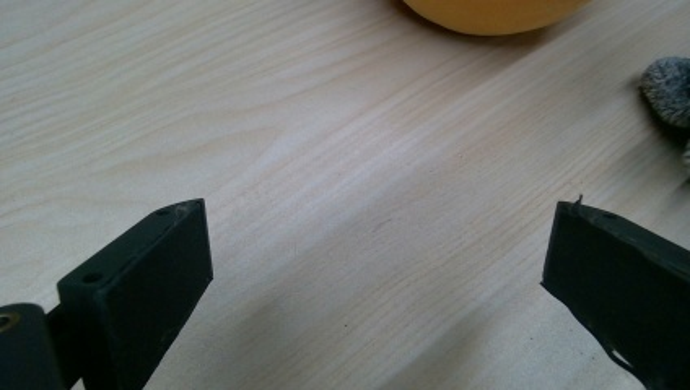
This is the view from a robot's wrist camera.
### Please report the distance between the lens and the point at (122, 82). [mm]
162 mm

### Guess how far the point at (443, 229) is from the lens. [mm]
132 mm

### What depth would a depth sensor at the camera report for the point at (366, 277) in mm?
122 mm

